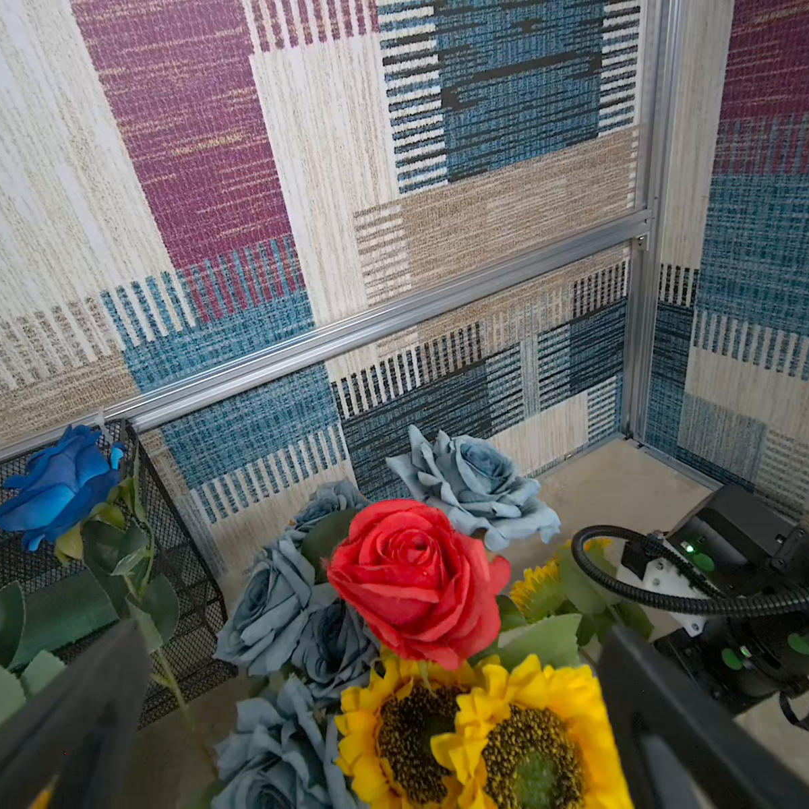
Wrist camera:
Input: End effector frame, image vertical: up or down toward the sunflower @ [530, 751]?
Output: Down.
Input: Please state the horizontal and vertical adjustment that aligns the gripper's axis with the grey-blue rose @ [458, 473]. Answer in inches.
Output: Right 1.5 in and down 2.3 in.
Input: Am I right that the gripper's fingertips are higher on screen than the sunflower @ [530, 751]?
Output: Yes.
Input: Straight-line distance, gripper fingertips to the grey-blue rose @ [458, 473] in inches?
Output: 6.0 in.
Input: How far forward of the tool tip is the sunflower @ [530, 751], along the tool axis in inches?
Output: 1.8 in.
